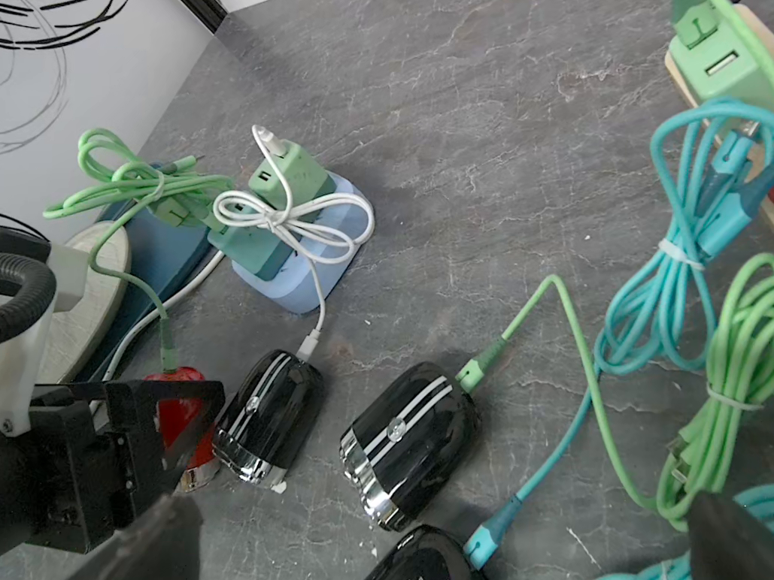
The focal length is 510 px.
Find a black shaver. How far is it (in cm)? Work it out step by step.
Position in the image: (408, 442)
Edge pixels: (366, 409), (447, 479)
Size in pixels = √((447 − 366)² + (479 − 409)²) = 107 px
Actual size ≈ 5.4 cm
Distance from the camera = focal length × actual size / size in pixels = 510 × 5.4 / 107 = 25.7 cm
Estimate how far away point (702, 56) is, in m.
0.214
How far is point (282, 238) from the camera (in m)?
0.314
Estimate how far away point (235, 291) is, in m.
0.422
